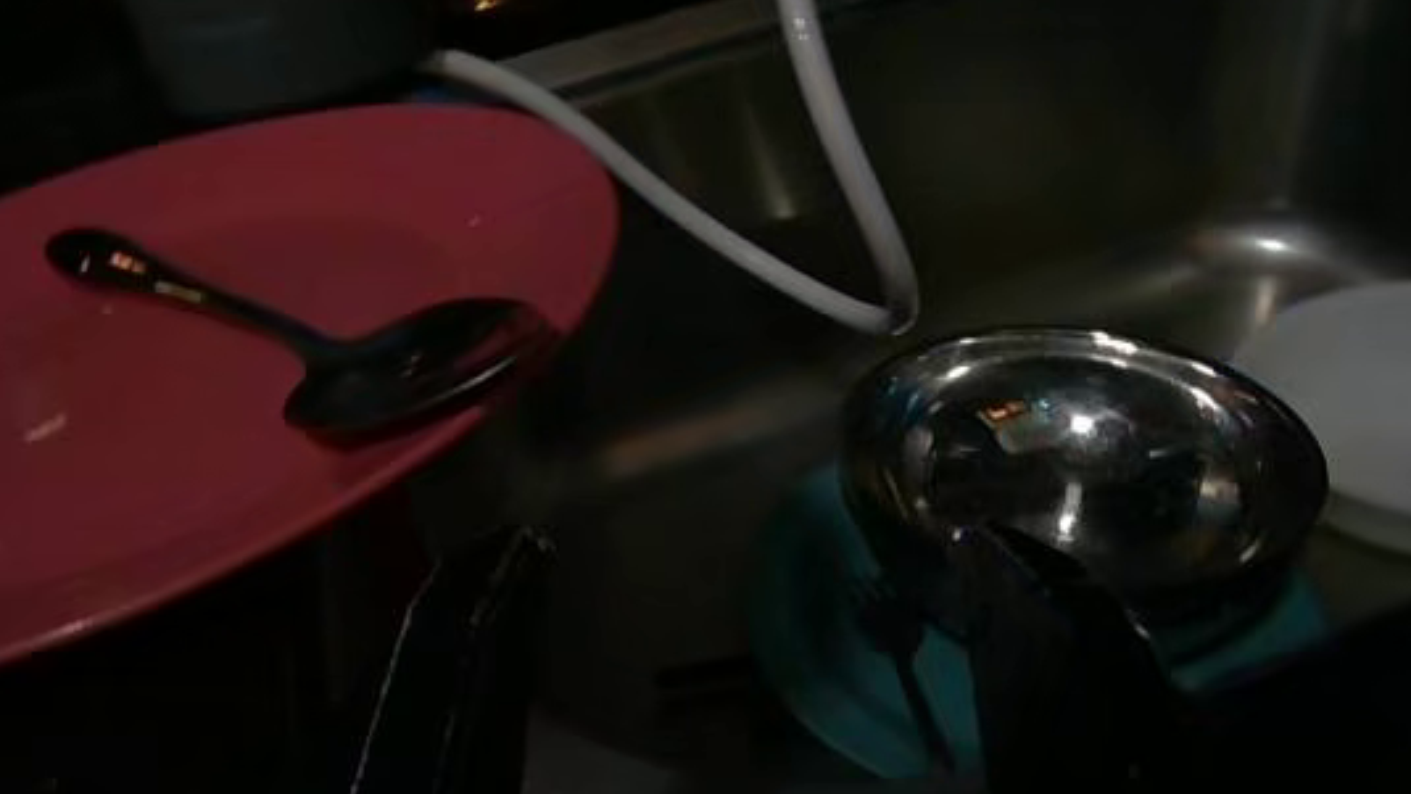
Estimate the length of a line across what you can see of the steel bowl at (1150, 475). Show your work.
Actual size ≈ 16.4 cm
Edges: (842, 479), (1325, 473)
Apparent size = √((1325 − 842)² + (479 − 473)²) = 483 px
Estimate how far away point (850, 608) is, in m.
0.408
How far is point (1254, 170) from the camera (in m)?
0.526
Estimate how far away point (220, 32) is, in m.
0.358
